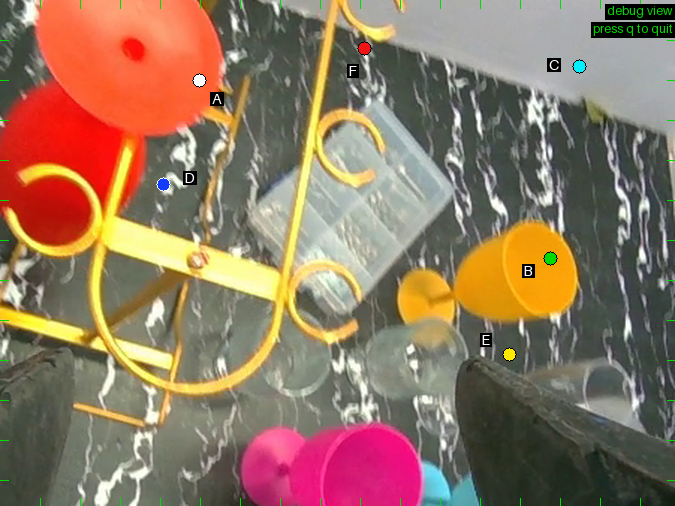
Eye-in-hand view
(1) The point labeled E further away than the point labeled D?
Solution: yep
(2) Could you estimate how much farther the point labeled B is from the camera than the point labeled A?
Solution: roughly 12.8 in
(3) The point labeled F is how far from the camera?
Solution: roughly 30.1 in
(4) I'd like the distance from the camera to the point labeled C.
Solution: roughly 33.6 in
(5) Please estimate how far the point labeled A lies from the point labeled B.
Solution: roughly 16.3 in
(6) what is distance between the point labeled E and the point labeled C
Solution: roughly 14.8 in
